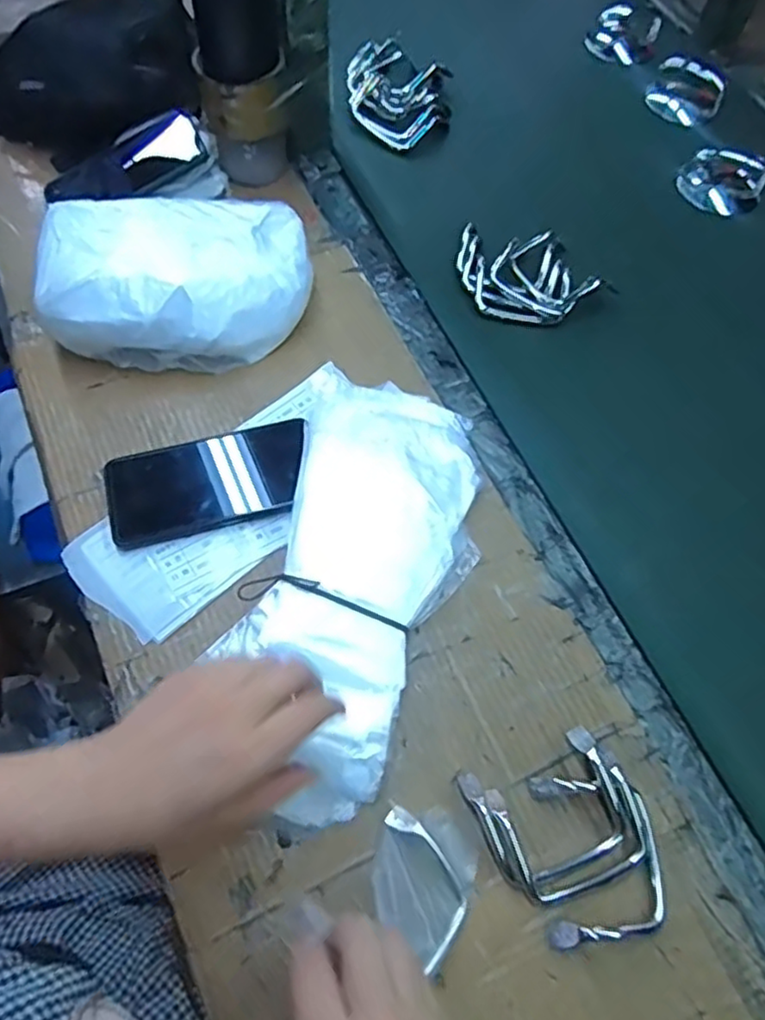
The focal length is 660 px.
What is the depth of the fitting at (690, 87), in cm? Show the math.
Opposite edges: (656, 75), (720, 107)
Actual size ≈ 8.4 cm
Size in the image = sqrt((720 - 656)^2 + (107 - 75)^2) = 72 px
Distance = focal length * actual size / size in the image = 660 * 8.4 / 72 = 77.0 cm
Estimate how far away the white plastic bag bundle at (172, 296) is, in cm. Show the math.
Opposite edges: (34, 285), (313, 285)
Actual size ≈ 23.9 cm
Size in the image = 313 - 34 = 279 px
Distance = focal length * actual size / size in the image = 660 * 23.9 / 279 = 56.5 cm
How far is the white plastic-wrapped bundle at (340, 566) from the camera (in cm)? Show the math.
Opposite edges: (454, 412), (281, 816)
Actual size ≈ 32.0 cm
Size in the image = sqrt((454 - 281)^2 + (816 - 412)^2) = 439 px
Distance = focal length * actual size / size in the image = 660 * 32.0 / 439 = 48.1 cm
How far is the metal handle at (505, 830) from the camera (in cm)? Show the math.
Opposite edges: (455, 778), (627, 838)
Actual size ≈ 11.9 cm
Size in the image = sqrt((627 - 455)^2 + (838 - 778)^2) = 182 px
Distance = focal length * actual size / size in the image = 660 * 11.9 / 182 = 43.2 cm
